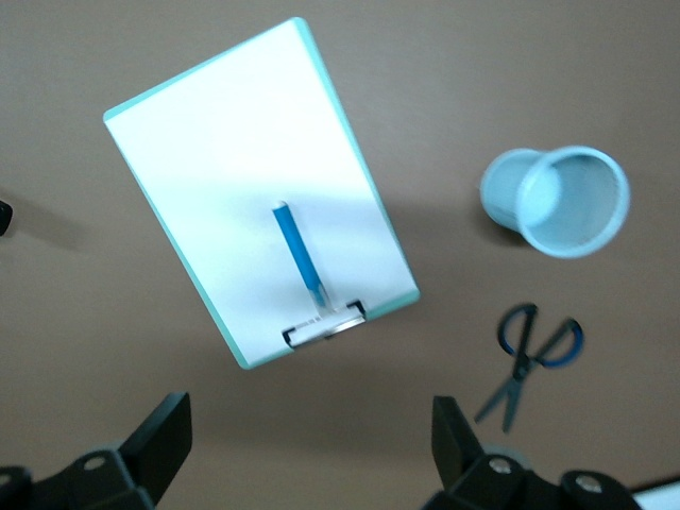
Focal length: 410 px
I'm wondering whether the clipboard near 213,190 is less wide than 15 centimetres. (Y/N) N.
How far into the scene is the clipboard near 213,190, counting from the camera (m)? ~0.424 metres.
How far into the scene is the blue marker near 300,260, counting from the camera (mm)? ~430 millimetres.
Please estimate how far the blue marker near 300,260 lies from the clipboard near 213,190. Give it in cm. ~11.5 centimetres.
